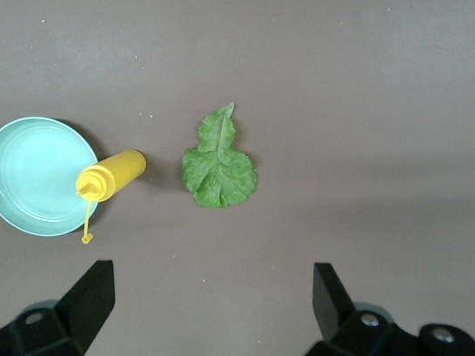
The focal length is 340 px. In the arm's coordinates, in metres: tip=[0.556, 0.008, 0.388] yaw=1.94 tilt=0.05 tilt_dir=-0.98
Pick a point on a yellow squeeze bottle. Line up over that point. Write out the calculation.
Yellow squeeze bottle: at (101, 180)
Spot straight below the gripper: (241, 154)
Offset right in the picture ≈ -0.165 m
Offset up in the picture ≈ -0.008 m
Picture right, in the arm's axes = (cos(yaw), sin(yaw)) = (cos(1.94), sin(1.94)) = (-0.361, 0.933)
Picture up, in the arm's axes = (-sin(yaw), cos(yaw)) = (-0.933, -0.361)
Move = offset right × picture right + offset up × picture up = -0.165 × (-0.361, 0.933) + (-0.008) × (-0.933, -0.361) = (0.067, -0.151) m
Goal = tip + move = (0.556, 0.008) + (0.067, -0.151) = (0.623, -0.143) m
Distance to move = √(0.067² + (-0.151)²) = 0.165 m
Lined up already (within 0.02 m)? 0.165 ≥ 0.02, so no
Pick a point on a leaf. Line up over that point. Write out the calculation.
Leaf: at (220, 176)
Spot straight below the gripper: (241, 154)
Offset right in the picture ≈ -0.034 m
Offset up in the picture ≈ -0.035 m
Picture right, in the arm's axes = (cos(yaw), sin(yaw)) = (cos(1.94), sin(1.94)) = (-0.361, 0.933)
Picture up, in the arm's axes = (-sin(yaw), cos(yaw)) = (-0.933, -0.361)
Move = offset right × picture right + offset up × picture up = -0.034 × (-0.361, 0.933) + (-0.035) × (-0.933, -0.361) = (0.045, -0.019) m
Goal = tip + move = (0.556, 0.008) + (0.045, -0.019) = (0.601, -0.011) m
Distance to move = √(0.045² + (-0.019)²) = 0.049 m
Lined up already (within 0.02 m)? 0.049 ≥ 0.02, so no
